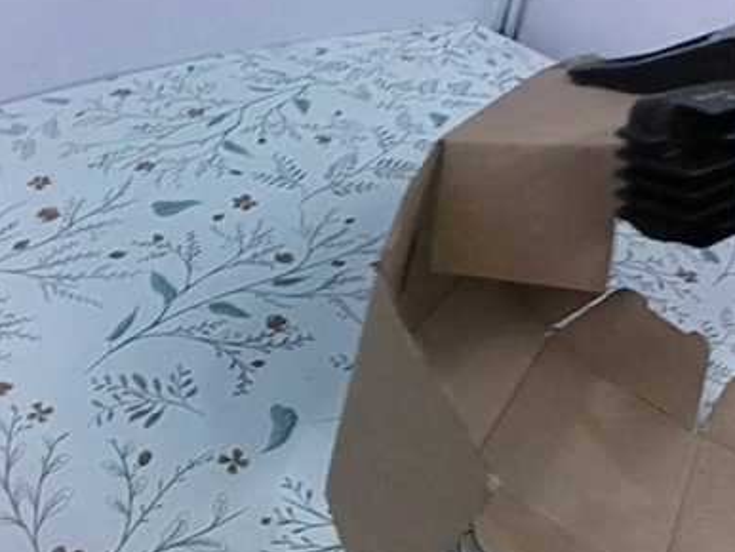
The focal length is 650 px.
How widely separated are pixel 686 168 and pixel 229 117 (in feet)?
1.393

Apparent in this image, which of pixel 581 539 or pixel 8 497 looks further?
pixel 581 539

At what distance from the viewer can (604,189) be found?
17.1 centimetres

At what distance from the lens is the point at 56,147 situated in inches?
16.99

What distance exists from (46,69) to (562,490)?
0.501m

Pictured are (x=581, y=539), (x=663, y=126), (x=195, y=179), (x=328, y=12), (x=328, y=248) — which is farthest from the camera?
(x=328, y=12)

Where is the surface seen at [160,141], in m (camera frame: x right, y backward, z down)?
(-0.152, -0.456, -0.099)

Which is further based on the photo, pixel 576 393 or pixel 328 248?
pixel 328 248

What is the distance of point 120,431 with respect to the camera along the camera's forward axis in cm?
26.7

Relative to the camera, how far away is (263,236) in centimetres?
38.9

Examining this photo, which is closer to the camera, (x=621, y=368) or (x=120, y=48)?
(x=621, y=368)

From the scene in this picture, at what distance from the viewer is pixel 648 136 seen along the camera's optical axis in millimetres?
135

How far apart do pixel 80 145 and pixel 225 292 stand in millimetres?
195

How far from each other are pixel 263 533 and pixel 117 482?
65 millimetres

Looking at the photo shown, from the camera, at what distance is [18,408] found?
264 millimetres

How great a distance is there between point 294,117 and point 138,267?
21.7cm

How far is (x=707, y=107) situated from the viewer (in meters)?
0.126

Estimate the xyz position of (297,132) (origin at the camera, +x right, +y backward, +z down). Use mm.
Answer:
(-54, -497, -112)

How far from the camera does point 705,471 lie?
0.961 feet

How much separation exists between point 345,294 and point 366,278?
0.019 m

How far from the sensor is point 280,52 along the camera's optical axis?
620 mm

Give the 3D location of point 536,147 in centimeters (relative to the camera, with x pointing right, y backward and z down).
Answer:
(4.9, -18.2, -3.7)

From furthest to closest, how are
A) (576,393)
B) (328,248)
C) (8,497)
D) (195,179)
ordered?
1. (195,179)
2. (328,248)
3. (576,393)
4. (8,497)
